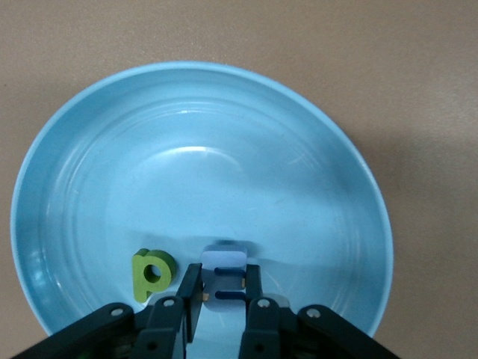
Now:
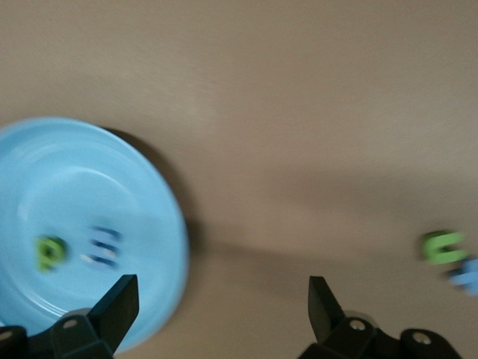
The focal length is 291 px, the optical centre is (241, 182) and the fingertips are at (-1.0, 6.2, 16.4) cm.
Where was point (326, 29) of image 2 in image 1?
out of view
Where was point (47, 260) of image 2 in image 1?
[150, 286]
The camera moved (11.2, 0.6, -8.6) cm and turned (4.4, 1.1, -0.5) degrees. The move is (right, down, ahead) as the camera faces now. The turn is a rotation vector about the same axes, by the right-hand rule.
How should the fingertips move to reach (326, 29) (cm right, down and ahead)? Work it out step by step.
Same point in image 1: out of view, so can't triangulate
Depth by eye ≈ 21.6 cm
Right of the camera ≈ 6.4 cm
Down from the camera ≈ -11.5 cm
From the fingertips = (right, down, depth) - fingertips = (6.4, -11.5, 21.6) - (-1.0, 6.2, 16.4) = (7.4, -17.7, 5.2) cm
Between the fingers? no
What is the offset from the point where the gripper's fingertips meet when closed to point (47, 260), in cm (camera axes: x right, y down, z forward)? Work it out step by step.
Same point in image 1: (150, 286)
Lens distortion: small
Corrected for the turn = (150, 286) rotated by (-4.4, -1.1, 0.5) degrees = (140, 312)
Parallax in x = 140 - 47 = 93 px
Pixels from centre = 140 - 241 = -101 px
Depth = (focal length · move right - pixels from centre · move ahead) / parallax = (291 · 11.2 - (-101) · (-8.6)) / 93 = (3259.2 - 868.6) / 93 = 2390.6 / 93 = 25.7 cm
Right of the camera ≈ -17.4 cm
Down from the camera ≈ 7.0 cm
From the fingertips = (right, down, depth) - fingertips = (-17.4, 7.0, 25.7) - (-1.0, 6.2, 16.4) = (-16.4, 0.8, 9.3) cm
Between the fingers? no
